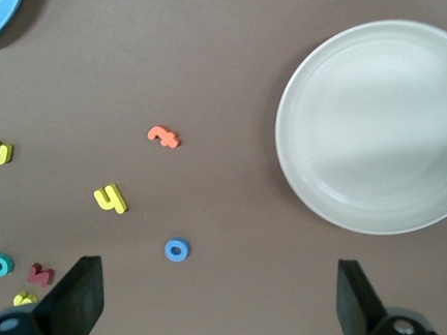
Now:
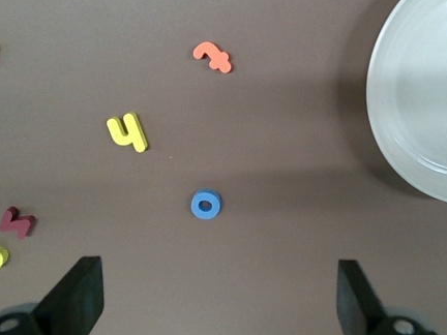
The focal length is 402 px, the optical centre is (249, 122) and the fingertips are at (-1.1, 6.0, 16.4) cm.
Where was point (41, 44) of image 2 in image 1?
[42, 141]
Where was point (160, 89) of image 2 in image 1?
[129, 164]
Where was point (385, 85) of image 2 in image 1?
[294, 143]
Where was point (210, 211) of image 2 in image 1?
[181, 254]
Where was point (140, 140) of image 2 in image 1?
[119, 204]
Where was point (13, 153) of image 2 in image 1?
[32, 223]
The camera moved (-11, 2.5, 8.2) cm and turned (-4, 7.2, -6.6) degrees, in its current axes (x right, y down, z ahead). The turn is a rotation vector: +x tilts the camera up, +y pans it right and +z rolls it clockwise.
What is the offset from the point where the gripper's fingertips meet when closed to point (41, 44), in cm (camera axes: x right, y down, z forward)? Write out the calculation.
Same point in image 1: (42, 141)
Lens distortion: small
Corrected for the turn = (42, 141) rotated by (4, -7.2, 6.6) degrees = (-26, 84)
Shift in x = -26 - 41 = -67 px
Pixels from centre = -26 - 249 = -275 px
Depth = (focal length · move right - pixels from centre · move ahead) / shift = (402 · (-11) - (-275) · 8.2) / (-67) = (-4422 - (-2255)) / (-67) = -2167 / (-67) = 32.3 cm
Right of the camera = (x - centre x) · depth / focal length = (41 - 249) · 32.3 / 402 = -16.7 cm
Down from the camera = (y - centre y) · depth / focal length = (44 - 122) · 32.3 / 402 = -6.3 cm
From the fingertips = (right, down, depth) - fingertips = (-16.7, -6.3, 32.3) - (-1.1, 6.0, 16.4) = (-15.6, -12.3, 15.9) cm
Between the fingers? no
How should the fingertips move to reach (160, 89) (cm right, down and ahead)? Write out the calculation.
Same point in image 1: (129, 164)
Lens distortion: small
Corrected for the turn = (129, 164) rotated by (4, -7.2, 6.6) degrees = (70, 119)
Shift in x = 70 - 160 = -90 px
Pixels from centre = 70 - 249 = -179 px
Depth = (focal length · move right - pixels from centre · move ahead) / shift = (402 · (-11) - (-179) · 8.2) / (-90) = (-4422 - (-1467.8)) / (-90) = -2954.2 / (-90) = 32.8 cm
Right of the camera = (x - centre x) · depth / focal length = (160 - 249) · 32.8 / 402 = -7.3 cm
Down from the camera = (y - centre y) · depth / focal length = (89 - 122) · 32.8 / 402 = -2.7 cm
From the fingertips = (right, down, depth) - fingertips = (-7.3, -2.7, 32.8) - (-1.1, 6.0, 16.4) = (-6.2, -8.7, 16.4) cm
Between the fingers? no
